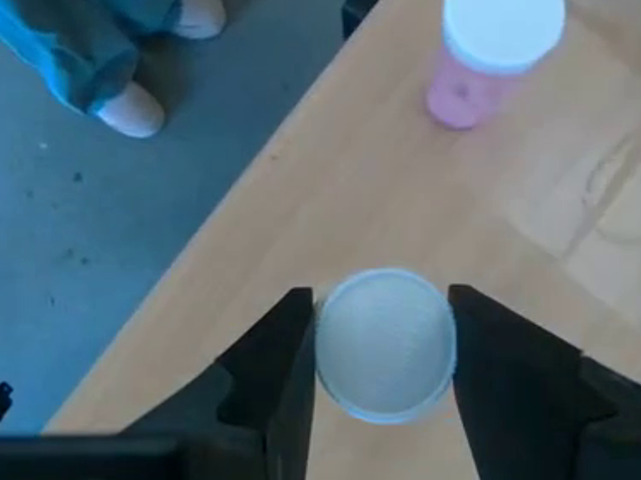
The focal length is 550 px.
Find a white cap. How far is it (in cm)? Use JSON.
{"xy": [503, 16], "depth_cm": 11.6}
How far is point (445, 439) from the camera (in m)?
0.165
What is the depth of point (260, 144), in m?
1.107
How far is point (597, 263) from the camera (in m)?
0.170
